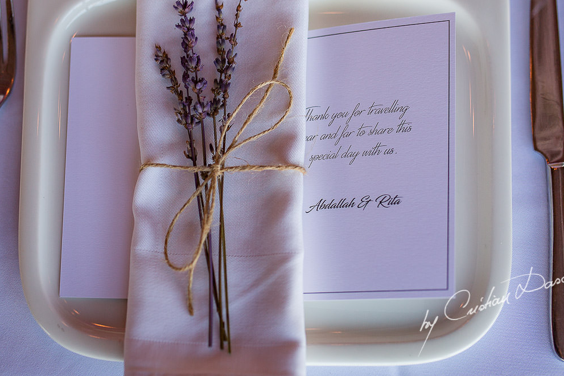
distance between the spot at pixel [402, 70] and the dried lavender sprig at [217, 104] (meters): 0.103
the dried lavender sprig at [217, 104] depth from viewpoint (meters): 0.267
the silver knife at [551, 151] depth (from camera) (meters): 0.301
distance from camera to the spot at pixel [402, 70] (meters): 0.293
the jute string at [223, 168] depth estimate (meters): 0.266
the silver knife at [551, 151] ↔ the jute string at [223, 168] distance (meters): 0.183
